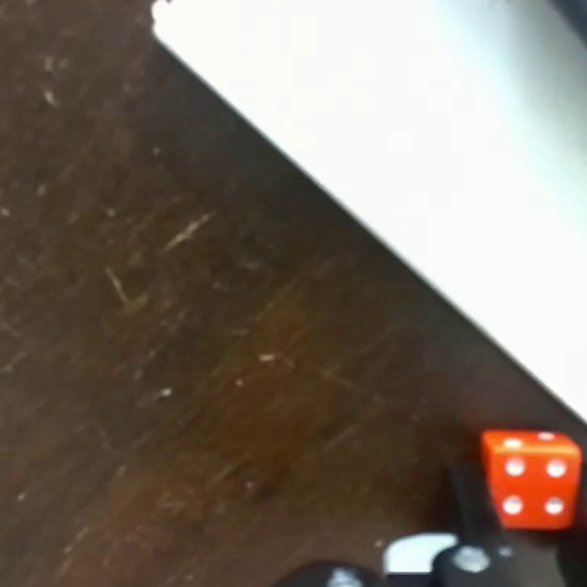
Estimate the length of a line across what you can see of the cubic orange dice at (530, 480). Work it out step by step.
Physical span: about 1.7 cm
Opposite edges: (485, 480), (581, 480)
Span in the image = 581 - 485 = 96 px
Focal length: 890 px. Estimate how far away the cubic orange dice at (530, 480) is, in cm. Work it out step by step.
Distance from the camera = focal length * physical span / span in the image = 890 * 1.7 / 96 = 15.8 cm
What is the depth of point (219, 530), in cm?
16.7
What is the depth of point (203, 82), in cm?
15.0
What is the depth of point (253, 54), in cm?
14.9
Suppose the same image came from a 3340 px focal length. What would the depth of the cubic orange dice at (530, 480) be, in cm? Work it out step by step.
Distance from the camera = focal length * physical span / span in the image = 3340 * 1.7 / 96 = 59.1 cm
